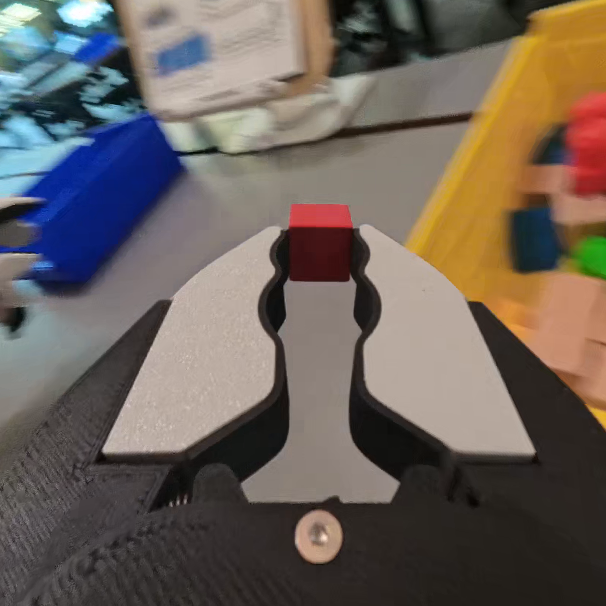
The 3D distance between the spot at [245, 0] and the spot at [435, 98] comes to 25 centimeters.
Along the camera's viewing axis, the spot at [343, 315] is 33 centimeters out.
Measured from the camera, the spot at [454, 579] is 5 centimeters away.
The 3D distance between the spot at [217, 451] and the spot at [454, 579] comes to 4 centimeters.
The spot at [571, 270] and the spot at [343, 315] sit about 16 centimeters from each other.
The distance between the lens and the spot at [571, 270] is 26 centimeters.
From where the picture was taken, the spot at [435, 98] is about 46 centimeters away.
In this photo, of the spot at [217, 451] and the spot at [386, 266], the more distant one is the spot at [386, 266].
